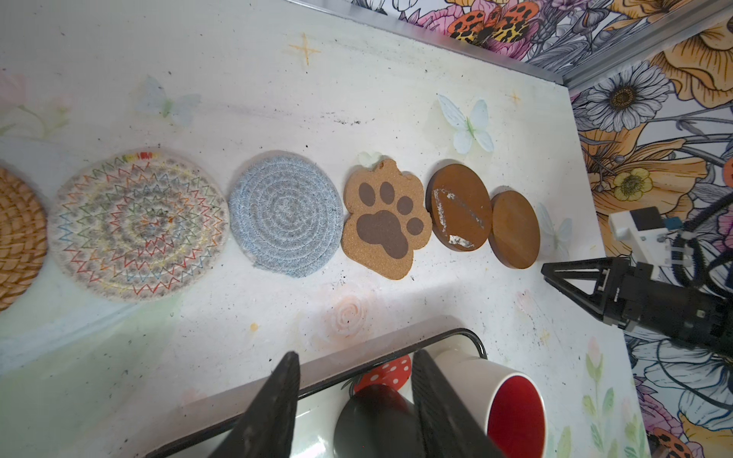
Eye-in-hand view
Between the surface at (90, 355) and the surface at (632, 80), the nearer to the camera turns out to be the surface at (90, 355).
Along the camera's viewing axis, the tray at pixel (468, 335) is 11.7 in out.
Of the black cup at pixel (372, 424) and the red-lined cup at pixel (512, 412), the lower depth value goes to the black cup.
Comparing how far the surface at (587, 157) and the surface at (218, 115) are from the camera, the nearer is the surface at (218, 115).
